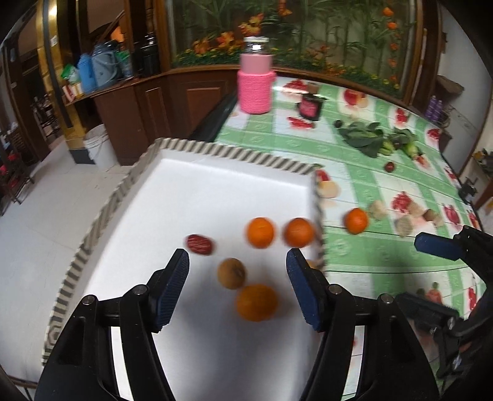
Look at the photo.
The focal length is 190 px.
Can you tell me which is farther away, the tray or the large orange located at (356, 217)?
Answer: The tray.
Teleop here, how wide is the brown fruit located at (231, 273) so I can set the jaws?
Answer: 1.0 inches.
